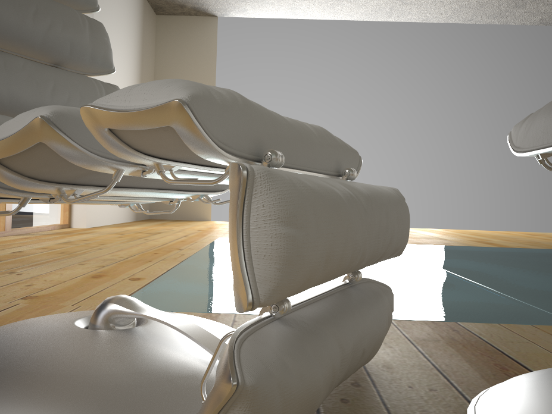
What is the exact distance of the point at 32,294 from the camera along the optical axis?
54.9 inches

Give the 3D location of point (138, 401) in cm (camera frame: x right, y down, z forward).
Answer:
(-16, 23, 63)

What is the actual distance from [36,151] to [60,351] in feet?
0.98

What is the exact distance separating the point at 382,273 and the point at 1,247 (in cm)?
181

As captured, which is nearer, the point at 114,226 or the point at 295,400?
the point at 295,400

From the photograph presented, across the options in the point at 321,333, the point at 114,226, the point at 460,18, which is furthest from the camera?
the point at 460,18

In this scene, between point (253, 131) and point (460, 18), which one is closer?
point (253, 131)

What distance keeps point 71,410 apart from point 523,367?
2.37ft

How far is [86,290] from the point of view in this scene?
1.47 m

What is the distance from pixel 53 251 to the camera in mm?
2440

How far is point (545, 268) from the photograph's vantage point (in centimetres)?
244

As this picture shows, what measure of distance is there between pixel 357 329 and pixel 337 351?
3.5 inches

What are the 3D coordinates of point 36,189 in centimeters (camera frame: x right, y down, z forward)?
(-29, -2, 64)

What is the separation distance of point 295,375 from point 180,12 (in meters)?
6.24

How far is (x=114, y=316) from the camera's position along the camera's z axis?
2.66 ft

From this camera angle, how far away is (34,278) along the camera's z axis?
1.65 meters

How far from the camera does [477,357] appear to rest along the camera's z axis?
96 centimetres

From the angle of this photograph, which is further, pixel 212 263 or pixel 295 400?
pixel 212 263

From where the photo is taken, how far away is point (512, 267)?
7.95 feet

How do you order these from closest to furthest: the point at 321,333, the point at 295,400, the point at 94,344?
the point at 295,400 → the point at 321,333 → the point at 94,344

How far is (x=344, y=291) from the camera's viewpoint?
78 centimetres

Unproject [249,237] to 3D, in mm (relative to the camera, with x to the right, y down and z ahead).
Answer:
(-22, 25, 433)

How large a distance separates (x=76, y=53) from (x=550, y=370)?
103 centimetres
